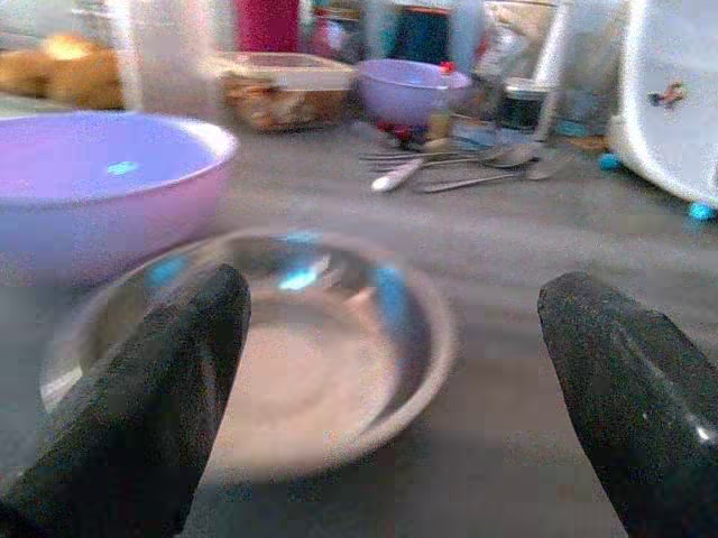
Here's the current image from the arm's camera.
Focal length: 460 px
| camera depth of the metal bowl located at x=302, y=348 | 20 centimeters |
| distance the surface at x=75, y=94 to the metal bowl located at x=302, y=348 | 47 centimeters |
| deeper of the surface at x=301, y=105 and the surface at x=440, y=226 | the surface at x=301, y=105 |
| the surface at x=75, y=94 z distance from camera | 50 centimeters |
| line length the surface at x=691, y=294 to the surface at x=440, y=226 | 16 centimeters |
| farther one between the surface at x=640, y=474 and the surface at x=691, y=294 | the surface at x=691, y=294 |
